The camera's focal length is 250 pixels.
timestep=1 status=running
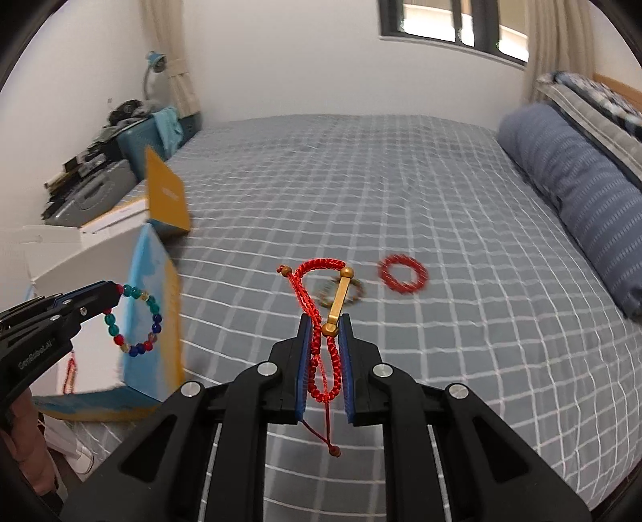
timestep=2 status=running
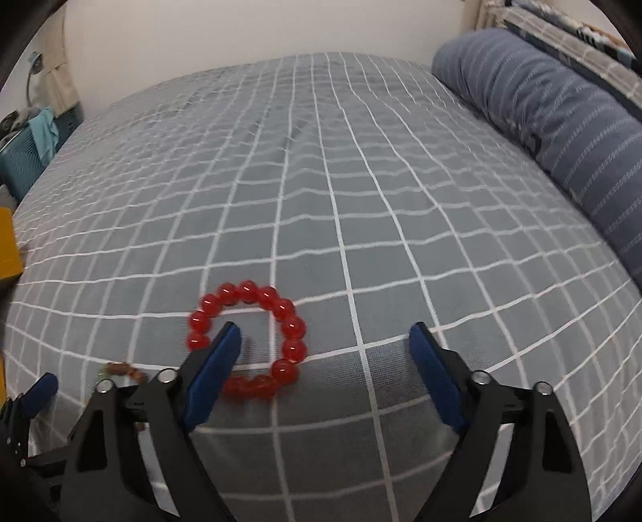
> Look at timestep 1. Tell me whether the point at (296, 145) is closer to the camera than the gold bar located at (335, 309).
no
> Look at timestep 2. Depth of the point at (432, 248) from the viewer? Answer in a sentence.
Measured from the camera, the point at (432, 248) is 17.8 cm away.
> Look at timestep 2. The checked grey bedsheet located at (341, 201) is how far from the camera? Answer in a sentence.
The image puts the checked grey bedsheet located at (341, 201) at a depth of 21.7 cm.
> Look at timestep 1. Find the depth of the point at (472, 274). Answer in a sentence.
The camera depth at the point at (472, 274) is 34.0 cm.
